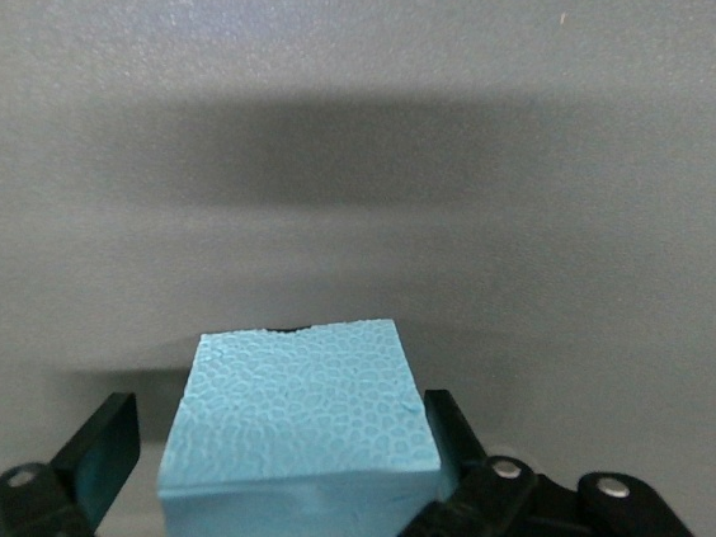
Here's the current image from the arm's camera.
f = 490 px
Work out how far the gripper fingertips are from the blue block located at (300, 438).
approx. 57 mm
